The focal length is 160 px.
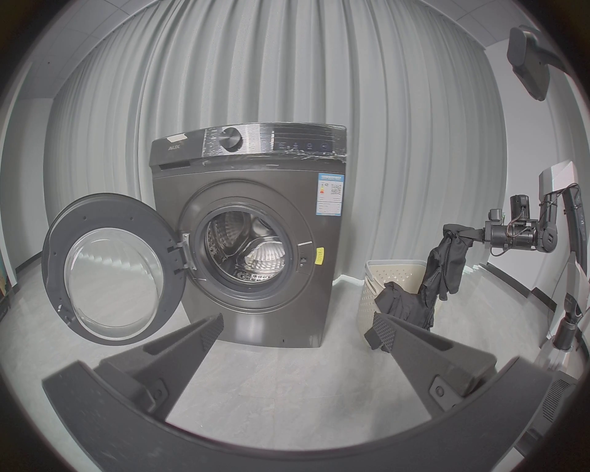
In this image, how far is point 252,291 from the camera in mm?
543

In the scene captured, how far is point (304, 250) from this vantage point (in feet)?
1.561

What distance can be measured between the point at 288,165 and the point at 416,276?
87.3 cm

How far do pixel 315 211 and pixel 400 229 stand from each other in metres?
0.971

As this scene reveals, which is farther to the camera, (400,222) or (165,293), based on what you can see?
(400,222)

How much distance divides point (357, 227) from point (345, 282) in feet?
1.414

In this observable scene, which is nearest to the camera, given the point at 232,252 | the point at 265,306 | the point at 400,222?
the point at 265,306

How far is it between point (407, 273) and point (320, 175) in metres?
0.747

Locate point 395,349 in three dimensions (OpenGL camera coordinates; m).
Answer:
(0.057, -0.065, -0.070)

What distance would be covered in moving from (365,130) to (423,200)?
0.635m

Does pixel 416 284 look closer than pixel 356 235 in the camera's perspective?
Yes

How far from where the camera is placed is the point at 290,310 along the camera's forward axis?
0.547m

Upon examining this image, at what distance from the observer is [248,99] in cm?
74.3

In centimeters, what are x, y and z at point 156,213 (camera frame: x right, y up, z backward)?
(-40.7, 6.7, -37.7)

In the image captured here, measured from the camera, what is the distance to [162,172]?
39.1cm

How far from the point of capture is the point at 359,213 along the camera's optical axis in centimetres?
103.9

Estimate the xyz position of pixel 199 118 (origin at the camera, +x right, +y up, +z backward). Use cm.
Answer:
(-62.2, 76.4, -79.7)

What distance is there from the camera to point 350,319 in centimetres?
81.4

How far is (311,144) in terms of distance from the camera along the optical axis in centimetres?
36.5

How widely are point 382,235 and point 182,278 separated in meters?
1.202

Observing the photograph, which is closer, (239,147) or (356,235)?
(239,147)

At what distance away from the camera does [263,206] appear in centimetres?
43.7

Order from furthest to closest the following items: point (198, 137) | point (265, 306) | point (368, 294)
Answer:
point (368, 294)
point (265, 306)
point (198, 137)
